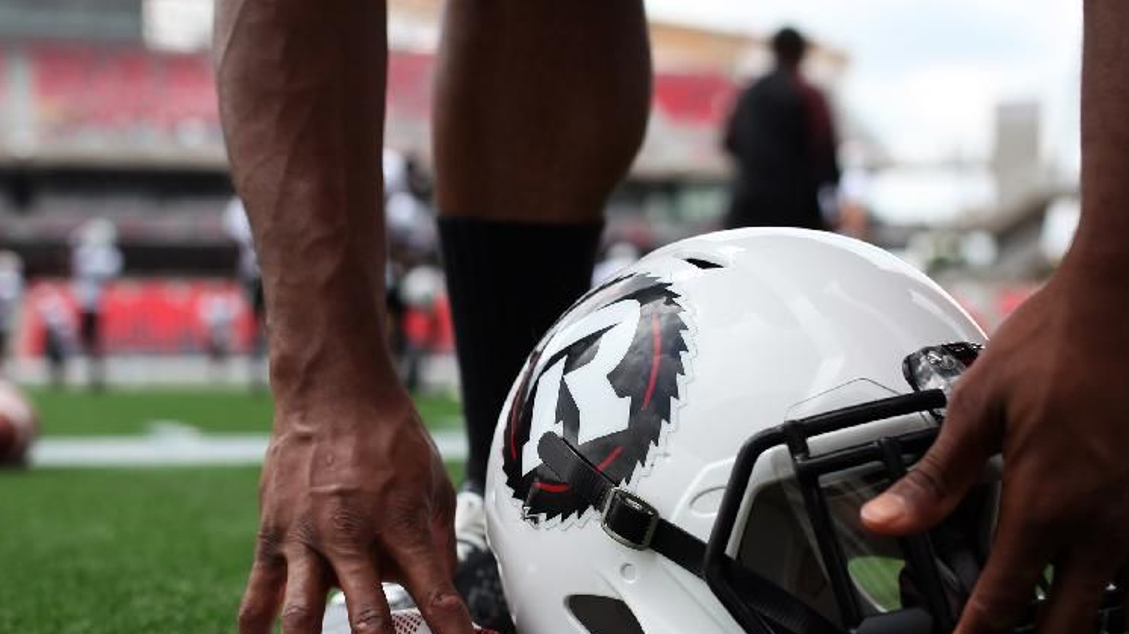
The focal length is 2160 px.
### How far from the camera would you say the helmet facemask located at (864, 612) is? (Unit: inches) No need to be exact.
The helmet facemask located at (864, 612) sits about 35 inches away.

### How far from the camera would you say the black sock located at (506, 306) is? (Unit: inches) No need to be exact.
The black sock located at (506, 306) sits about 53 inches away.

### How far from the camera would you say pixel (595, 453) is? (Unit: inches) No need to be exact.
Pixel (595, 453) sits about 38 inches away.

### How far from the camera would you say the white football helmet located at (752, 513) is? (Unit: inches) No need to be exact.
The white football helmet located at (752, 513) sits about 37 inches away.

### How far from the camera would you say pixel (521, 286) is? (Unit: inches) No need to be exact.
Pixel (521, 286) sits about 53 inches away.

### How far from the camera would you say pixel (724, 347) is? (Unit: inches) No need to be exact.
Pixel (724, 347) sits about 38 inches away.

